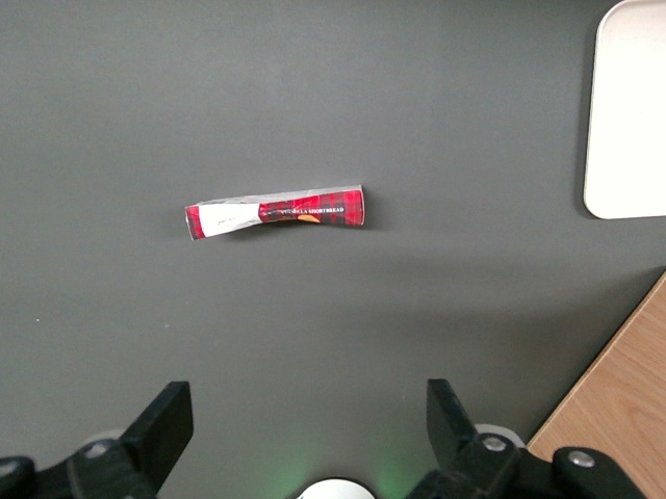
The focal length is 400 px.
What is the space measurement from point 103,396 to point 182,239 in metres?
0.318

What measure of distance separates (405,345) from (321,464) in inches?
10.37

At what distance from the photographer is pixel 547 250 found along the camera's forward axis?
1.870 feet

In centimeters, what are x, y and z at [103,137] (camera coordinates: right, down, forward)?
(-32.6, -16.4, 56.2)

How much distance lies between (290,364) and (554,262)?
421 mm

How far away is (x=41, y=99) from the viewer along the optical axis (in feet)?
1.814

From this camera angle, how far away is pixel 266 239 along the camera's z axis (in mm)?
588

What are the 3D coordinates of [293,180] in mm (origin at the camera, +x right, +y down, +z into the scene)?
(-59, -104, 564)

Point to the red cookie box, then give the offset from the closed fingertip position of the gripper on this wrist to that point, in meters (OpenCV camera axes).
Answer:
(276, 212), offset (-0.056, -0.101, 0.296)

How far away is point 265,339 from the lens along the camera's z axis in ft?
2.065

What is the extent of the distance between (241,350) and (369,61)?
46.0cm

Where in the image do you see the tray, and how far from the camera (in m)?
(632, 104), 0.515 m

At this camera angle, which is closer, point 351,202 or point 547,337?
point 351,202

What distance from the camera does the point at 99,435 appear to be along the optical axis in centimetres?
69.4

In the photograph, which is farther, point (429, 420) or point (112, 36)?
point (112, 36)

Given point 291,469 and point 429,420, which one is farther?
point 291,469

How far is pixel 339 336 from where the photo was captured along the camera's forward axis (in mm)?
621

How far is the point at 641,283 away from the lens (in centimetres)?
57.6

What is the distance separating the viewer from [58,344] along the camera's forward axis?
651mm
